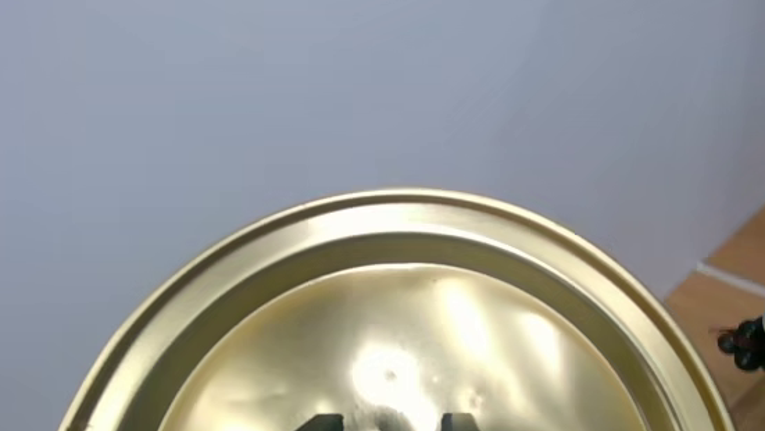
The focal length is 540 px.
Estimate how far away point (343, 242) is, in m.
0.146
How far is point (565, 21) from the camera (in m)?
0.422
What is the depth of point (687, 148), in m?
0.555
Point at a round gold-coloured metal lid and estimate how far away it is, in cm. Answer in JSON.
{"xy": [390, 309], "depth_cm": 14.8}
